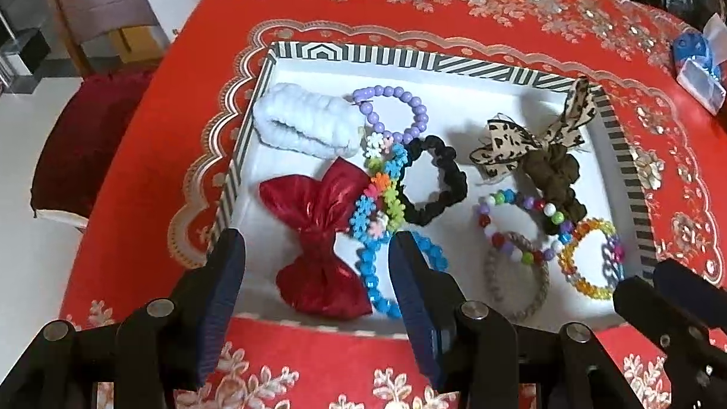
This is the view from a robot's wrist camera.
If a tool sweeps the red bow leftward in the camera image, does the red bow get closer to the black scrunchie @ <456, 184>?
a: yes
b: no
b: no
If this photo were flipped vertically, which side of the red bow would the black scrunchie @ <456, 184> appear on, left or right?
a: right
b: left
a: right
